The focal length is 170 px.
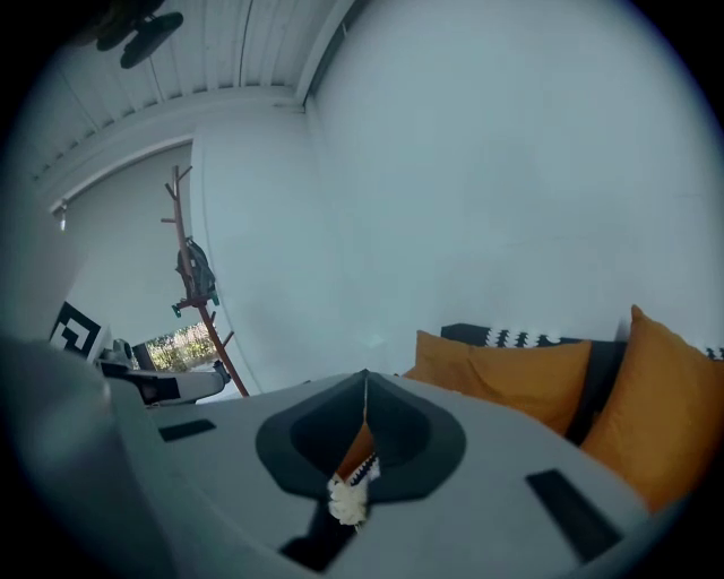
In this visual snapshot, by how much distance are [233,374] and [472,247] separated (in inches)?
42.51

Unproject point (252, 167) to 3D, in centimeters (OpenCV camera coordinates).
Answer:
(-84.4, -90.1, 95.0)

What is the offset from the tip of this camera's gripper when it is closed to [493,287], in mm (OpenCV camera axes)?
(437, -60, 393)

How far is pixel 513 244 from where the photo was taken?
41.4cm

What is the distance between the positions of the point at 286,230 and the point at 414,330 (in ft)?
3.465

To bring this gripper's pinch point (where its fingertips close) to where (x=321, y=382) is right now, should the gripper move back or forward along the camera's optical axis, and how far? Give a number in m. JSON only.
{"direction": "back", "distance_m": 0.019}

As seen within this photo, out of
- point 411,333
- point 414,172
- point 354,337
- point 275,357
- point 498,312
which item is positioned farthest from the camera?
point 354,337

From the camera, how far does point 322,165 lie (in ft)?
3.730

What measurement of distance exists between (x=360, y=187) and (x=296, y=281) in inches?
28.79

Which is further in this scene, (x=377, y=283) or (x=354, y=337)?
(x=354, y=337)

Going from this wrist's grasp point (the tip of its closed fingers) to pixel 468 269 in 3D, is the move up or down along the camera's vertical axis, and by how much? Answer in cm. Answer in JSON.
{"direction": "up", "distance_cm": 12.7}

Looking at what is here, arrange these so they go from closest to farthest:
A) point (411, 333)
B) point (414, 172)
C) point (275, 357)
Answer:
point (414, 172) < point (411, 333) < point (275, 357)

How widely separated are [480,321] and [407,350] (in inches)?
20.32

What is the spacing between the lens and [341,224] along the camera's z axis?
1.169 meters

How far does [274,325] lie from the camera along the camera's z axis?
1.043m

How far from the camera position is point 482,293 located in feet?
1.768

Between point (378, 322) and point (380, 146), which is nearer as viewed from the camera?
point (380, 146)

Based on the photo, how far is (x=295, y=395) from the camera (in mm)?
71

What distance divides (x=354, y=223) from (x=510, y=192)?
853mm

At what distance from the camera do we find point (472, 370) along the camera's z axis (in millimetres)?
383

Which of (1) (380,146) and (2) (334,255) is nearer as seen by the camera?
(1) (380,146)

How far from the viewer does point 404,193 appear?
69.1 centimetres

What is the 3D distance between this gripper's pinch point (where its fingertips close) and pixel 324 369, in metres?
1.253

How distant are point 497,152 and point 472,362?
62.2 cm

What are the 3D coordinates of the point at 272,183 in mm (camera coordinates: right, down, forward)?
(-694, -775, 1024)

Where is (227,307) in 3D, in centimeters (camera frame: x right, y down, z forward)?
(-89.4, 11.0, 90.8)

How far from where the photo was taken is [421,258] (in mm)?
722
